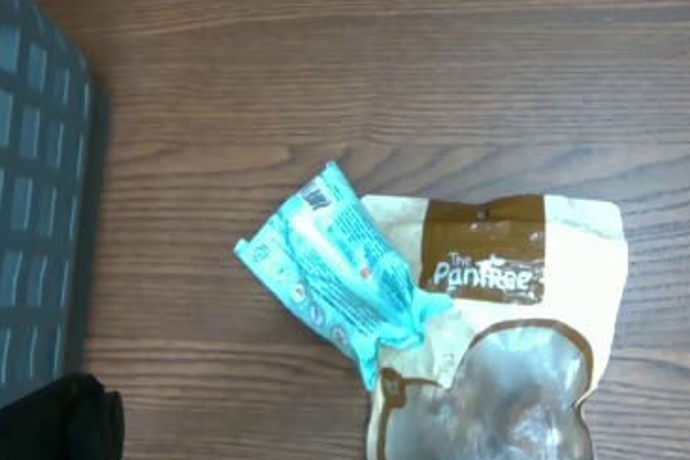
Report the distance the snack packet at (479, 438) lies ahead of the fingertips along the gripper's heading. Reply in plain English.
The along-axis distance from the fingertips to the snack packet at (479, 438) works out to 15.8 cm.
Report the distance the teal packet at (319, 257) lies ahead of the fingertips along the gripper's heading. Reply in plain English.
The along-axis distance from the fingertips to the teal packet at (319, 257) works out to 21.5 cm.
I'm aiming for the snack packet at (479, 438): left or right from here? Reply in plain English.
Relative to the end effector, the snack packet at (479, 438) falls on the right.
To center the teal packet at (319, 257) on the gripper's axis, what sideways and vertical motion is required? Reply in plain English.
The alignment correction needed for the teal packet at (319, 257) in the tool frame is 4.5 cm to the left and 10.5 cm down.
